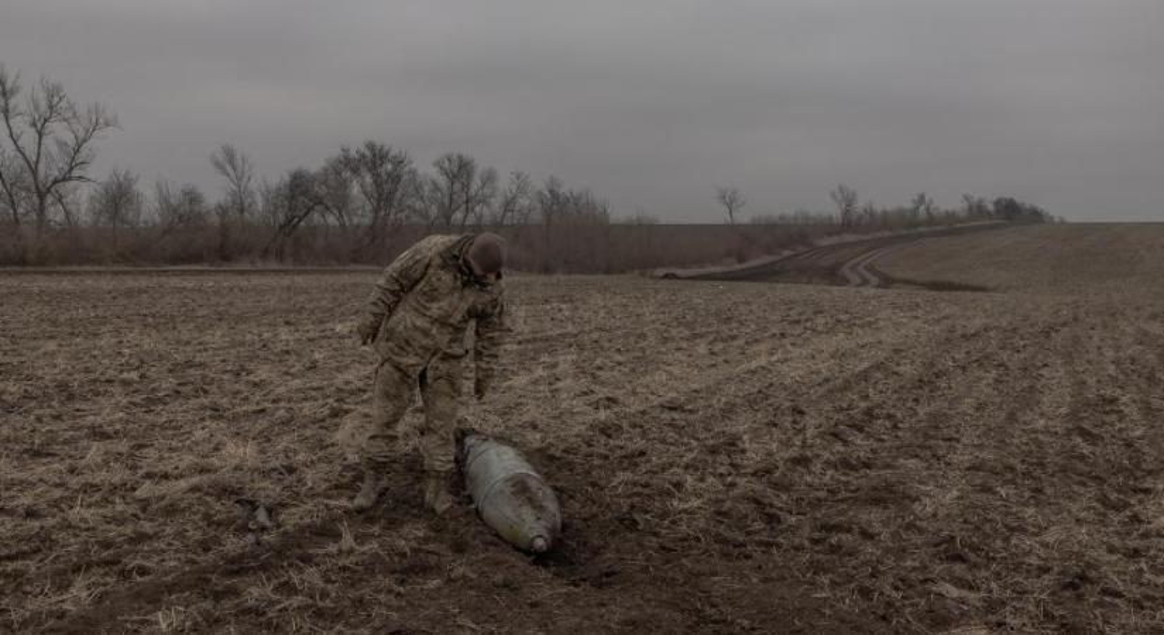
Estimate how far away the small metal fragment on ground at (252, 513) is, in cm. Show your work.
Endpoints: (247, 498), (267, 529)
True size ≈ 25.5 cm
Apparent size = √((267 − 247)² + (529 − 498)²) = 37 px
Focal length ≈ 820 px
Distance = focal length × true size ÷ apparent size = 820 × 25.5 ÷ 37 = 565.1 cm
